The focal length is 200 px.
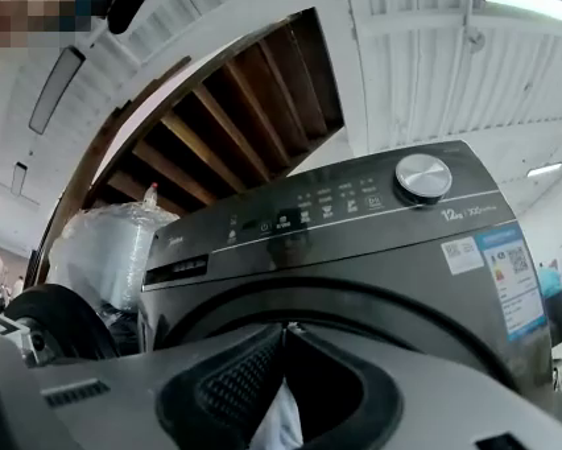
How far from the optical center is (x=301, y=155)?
2047 millimetres

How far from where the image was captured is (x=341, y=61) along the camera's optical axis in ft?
4.226

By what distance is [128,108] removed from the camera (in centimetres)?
123.9

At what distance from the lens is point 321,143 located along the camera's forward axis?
2.017 metres

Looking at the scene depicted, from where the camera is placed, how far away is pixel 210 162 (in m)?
1.503

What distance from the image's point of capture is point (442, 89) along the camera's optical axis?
157.3 centimetres

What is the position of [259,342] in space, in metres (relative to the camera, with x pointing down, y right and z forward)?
(0.058, -0.011, 0.089)

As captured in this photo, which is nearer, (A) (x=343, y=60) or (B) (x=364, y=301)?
(B) (x=364, y=301)

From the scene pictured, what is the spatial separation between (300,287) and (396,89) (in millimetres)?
2392

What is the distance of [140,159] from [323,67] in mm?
1652

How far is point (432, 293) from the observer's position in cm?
14.6

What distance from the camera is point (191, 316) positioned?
24.5 centimetres

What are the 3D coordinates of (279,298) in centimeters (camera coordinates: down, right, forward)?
(8.0, -0.2, 20.9)

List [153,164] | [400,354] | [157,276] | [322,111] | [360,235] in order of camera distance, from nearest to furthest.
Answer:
[400,354] < [360,235] < [157,276] < [153,164] < [322,111]

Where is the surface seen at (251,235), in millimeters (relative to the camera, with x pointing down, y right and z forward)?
(14, -38, 256)

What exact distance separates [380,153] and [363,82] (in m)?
1.755

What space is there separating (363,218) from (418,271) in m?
0.078

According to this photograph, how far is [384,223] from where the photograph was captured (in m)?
0.195

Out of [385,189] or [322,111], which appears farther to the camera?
[322,111]

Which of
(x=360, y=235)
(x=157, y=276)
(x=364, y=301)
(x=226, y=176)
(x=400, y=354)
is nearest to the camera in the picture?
(x=400, y=354)

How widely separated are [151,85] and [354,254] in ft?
6.542

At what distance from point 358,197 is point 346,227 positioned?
0.041 metres

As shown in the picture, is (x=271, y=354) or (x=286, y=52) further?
(x=286, y=52)
